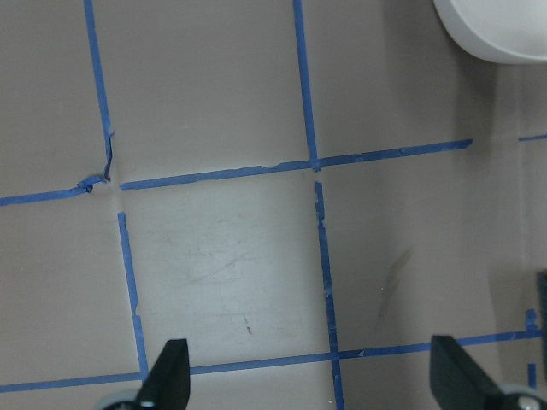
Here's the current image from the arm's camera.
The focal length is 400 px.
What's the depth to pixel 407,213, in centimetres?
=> 47.3
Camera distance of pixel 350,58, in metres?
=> 0.458
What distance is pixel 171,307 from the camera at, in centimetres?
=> 48.9
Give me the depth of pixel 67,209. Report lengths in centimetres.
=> 48.0
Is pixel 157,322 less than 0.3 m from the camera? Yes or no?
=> No
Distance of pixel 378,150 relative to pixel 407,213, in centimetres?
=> 8.3
